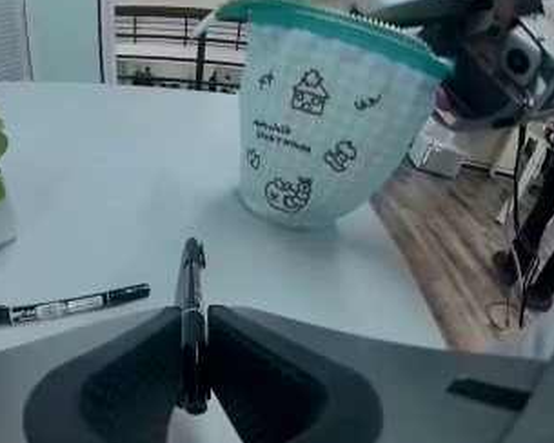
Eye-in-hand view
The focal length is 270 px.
Between the surface at [82, 322] and the surface at [64, 169], the one that comes first in depth is the surface at [82, 322].
Of the two, the surface at [376, 106] and the surface at [360, 19], the farther is the surface at [376, 106].
The depth of the surface at [49, 151] is 25 cm.
The surface at [398, 229] is at a depth of 169 cm.
distance from the surface at [82, 322] to the surface at [269, 120] is roughly 19 cm
In camera coordinates, the surface at [269, 120] has a depth of 19 cm.
